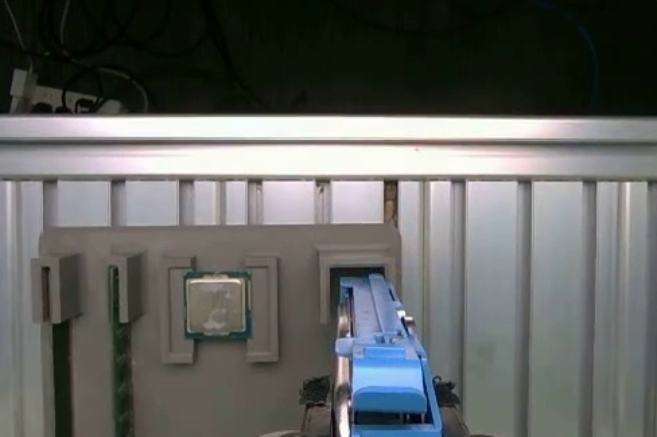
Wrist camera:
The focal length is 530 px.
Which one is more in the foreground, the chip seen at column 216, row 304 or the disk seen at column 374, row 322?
the disk
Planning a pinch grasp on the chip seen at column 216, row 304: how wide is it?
roughly 0.035 meters
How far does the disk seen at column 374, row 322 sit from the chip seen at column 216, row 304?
roughly 0.140 meters
